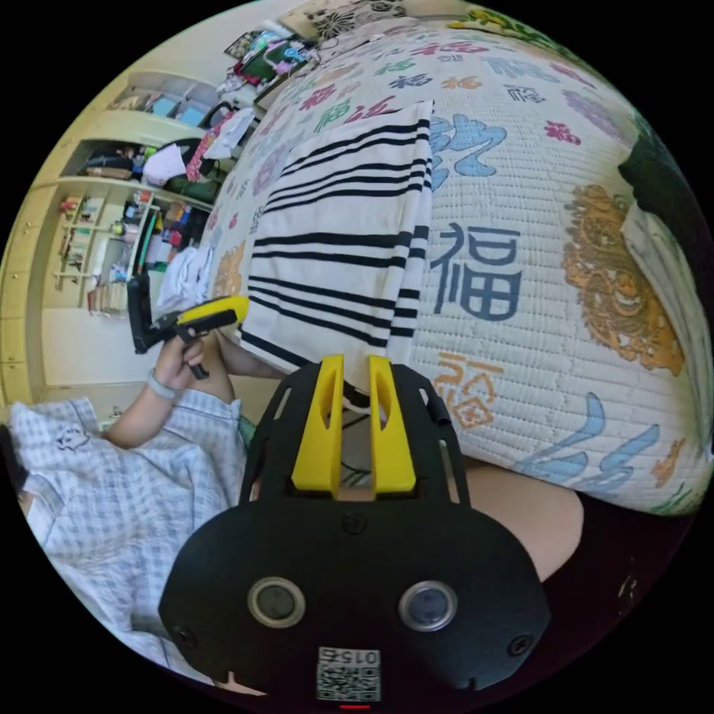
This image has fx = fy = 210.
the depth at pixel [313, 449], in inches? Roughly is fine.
Approximately 3 in.

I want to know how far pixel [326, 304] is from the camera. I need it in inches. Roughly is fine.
Approximately 9 in.

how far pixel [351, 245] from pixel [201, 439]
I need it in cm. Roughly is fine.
Approximately 48 cm.

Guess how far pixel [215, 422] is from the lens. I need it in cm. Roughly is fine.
Approximately 41 cm.

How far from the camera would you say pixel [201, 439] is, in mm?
Approximately 368 mm.

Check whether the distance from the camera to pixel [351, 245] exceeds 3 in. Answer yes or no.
Yes.

